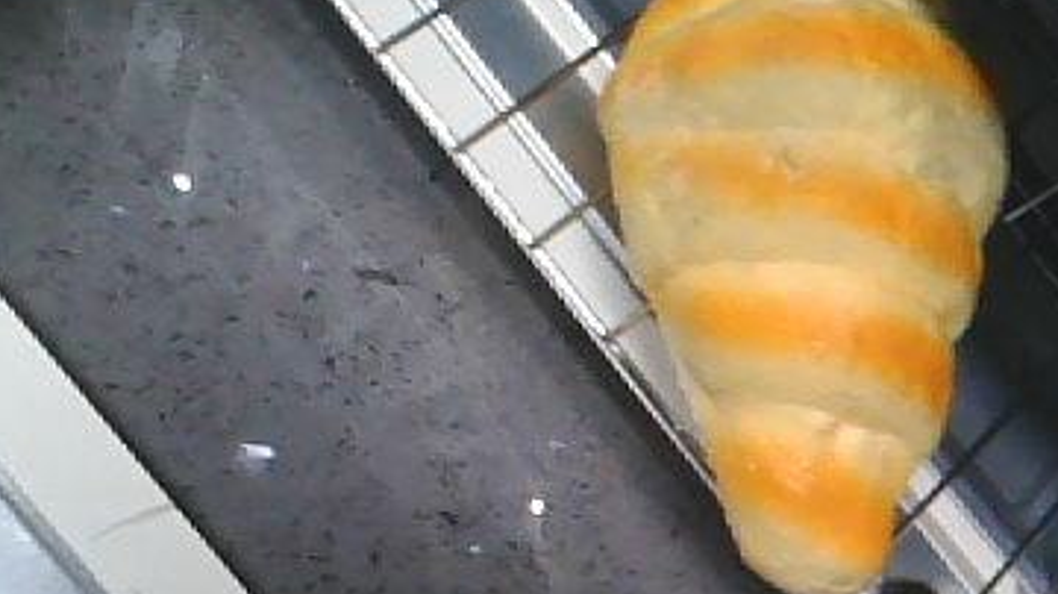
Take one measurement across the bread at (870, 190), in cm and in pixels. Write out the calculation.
Physical size ≈ 7.3 cm
Edges: (638, 277), (1004, 141)
Size in the image = √((1004 − 638)² + (277 − 141)²) = 390 px
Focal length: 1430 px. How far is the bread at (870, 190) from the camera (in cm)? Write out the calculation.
Distance from the camera = focal length × physical size ÷ size in the image = 1430 × 7.3 ÷ 390 = 26.8 cm
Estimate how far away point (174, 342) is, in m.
0.31
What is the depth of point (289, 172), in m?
0.33
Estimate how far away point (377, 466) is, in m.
0.32
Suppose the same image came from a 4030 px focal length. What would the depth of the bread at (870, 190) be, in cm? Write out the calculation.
Distance from the camera = focal length × physical size ÷ size in the image = 4030 × 7.3 ÷ 390 = 75.4 cm
